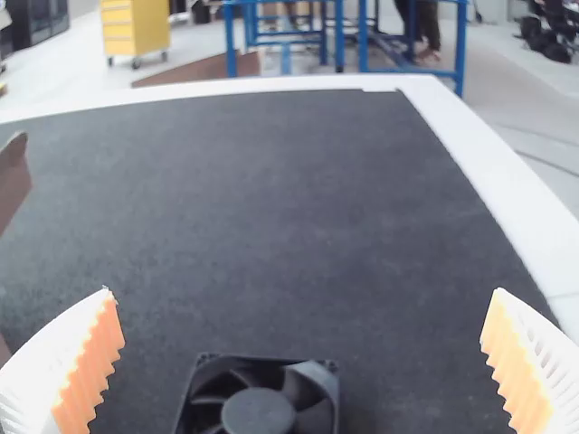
the spot at pixel (156, 106) depth value ... 35.6 inches
distance camera to the spot at pixel (314, 134) ... 28.8 inches
Euclidean the spot at pixel (156, 106)–the spot at pixel (426, 402) ... 30.6 inches
depth at the spot at pixel (214, 74) ... 123.4 inches
the spot at pixel (249, 337) z-depth ... 14.7 inches
camera depth of the spot at pixel (426, 402) ... 12.2 inches
